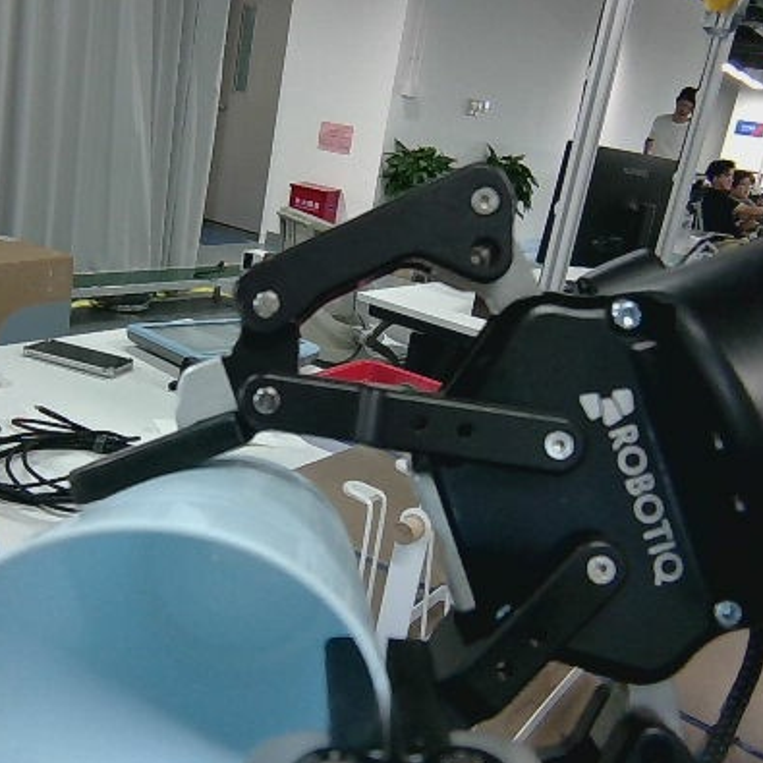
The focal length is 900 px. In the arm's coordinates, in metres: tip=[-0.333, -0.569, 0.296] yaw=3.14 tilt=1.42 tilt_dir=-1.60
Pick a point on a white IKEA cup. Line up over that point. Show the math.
White IKEA cup: pixel (147, 640)
Going straight down, the gripper lands: below the image
Offset right in the image ≈ -0.049 m
Offset up in the image ≈ 0.039 m
Image right, in the arm's axes = (cos(yaw), sin(yaw)) = (cos(3.14), sin(3.14)) = (-1.000, 0.002)
Image up, in the arm's axes = (-sin(yaw), cos(yaw)) = (-0.002, -1.000)
Move = offset right · image right + offset up · image up = -0.049 · (-1.000, 0.002) + 0.039 · (-0.002, -1.000) = (0.049, -0.039) m
Target = tip + move = (-0.333, -0.569) + (0.049, -0.039) = (-0.284, -0.608) m
Distance to move = √(0.049² + (-0.039)²) = 0.063 m
Already lined up (within 0.02 m)? 0.063 ≥ 0.02, so no
